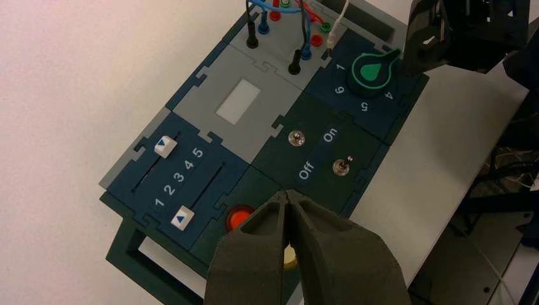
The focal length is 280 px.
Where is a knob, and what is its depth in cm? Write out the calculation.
Location: (369, 74)
Opposite edges: (353, 64), (391, 77)
Apparent size = √((391 − 353)² + (77 − 64)²) = 40 px
Actual size ≈ 4.1 cm
Distance = focal length × actual size ÷ apparent size = 280 × 4.1 ÷ 40 = 28.7 cm
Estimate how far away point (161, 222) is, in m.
0.26
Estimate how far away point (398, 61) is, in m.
0.31
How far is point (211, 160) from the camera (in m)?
0.28
